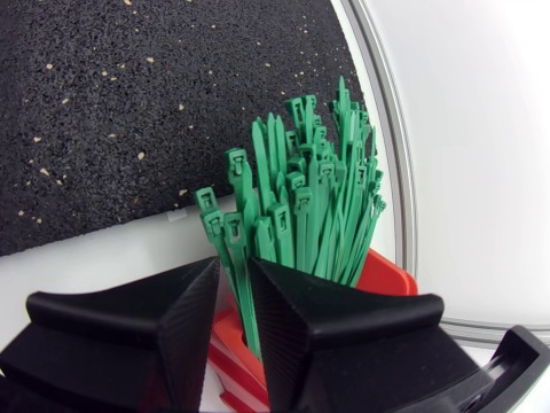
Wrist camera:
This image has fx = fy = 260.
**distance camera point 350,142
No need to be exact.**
around 15 cm

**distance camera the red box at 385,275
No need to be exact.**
around 20 cm

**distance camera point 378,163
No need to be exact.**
around 41 cm

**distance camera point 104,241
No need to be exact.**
around 14 cm

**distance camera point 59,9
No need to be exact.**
around 9 cm

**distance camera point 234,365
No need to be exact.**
around 15 cm

